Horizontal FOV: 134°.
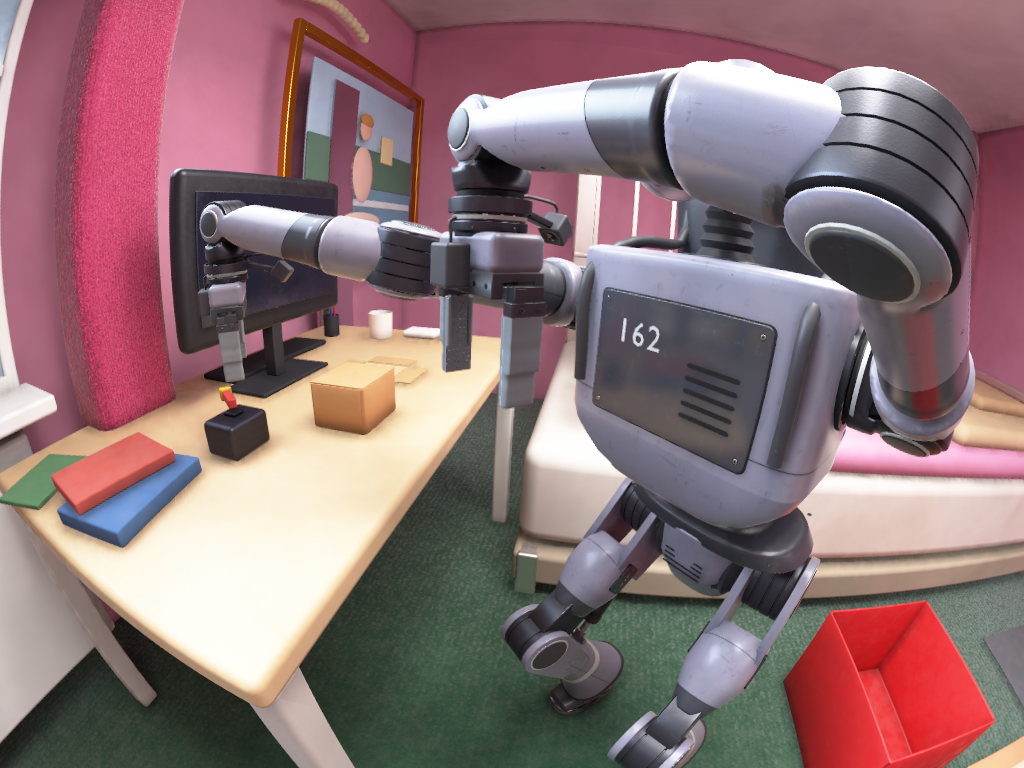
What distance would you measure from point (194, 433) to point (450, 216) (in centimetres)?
246.2

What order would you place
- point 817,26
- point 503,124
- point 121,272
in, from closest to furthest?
point 503,124, point 121,272, point 817,26

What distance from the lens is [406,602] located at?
4.189 ft

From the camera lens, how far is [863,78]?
0.100 m

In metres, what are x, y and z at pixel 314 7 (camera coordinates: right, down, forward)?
(-0.947, -1.805, 1.397)

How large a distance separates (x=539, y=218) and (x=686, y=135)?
0.760ft

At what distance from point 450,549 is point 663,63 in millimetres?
3051

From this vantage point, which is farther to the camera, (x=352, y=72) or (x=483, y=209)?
(x=352, y=72)

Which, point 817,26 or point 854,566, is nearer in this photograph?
point 854,566

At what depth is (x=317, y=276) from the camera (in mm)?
1111

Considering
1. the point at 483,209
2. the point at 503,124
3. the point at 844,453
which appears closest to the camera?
the point at 503,124

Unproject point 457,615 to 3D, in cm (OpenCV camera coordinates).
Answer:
(-17.2, 73.1, 124.5)

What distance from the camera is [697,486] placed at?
0.434m

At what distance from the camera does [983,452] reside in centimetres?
96.4

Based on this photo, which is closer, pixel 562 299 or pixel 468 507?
pixel 562 299

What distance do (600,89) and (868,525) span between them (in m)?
1.613

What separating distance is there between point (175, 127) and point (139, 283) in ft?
2.500

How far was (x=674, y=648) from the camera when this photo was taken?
1.114 m

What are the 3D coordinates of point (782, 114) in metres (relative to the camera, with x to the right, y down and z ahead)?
(0.104, -0.104, 0.124)

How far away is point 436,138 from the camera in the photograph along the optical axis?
2.660 metres

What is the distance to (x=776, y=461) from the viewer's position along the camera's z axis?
13.59 inches

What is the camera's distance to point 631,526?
79.5 cm

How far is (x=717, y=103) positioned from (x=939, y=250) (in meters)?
0.104
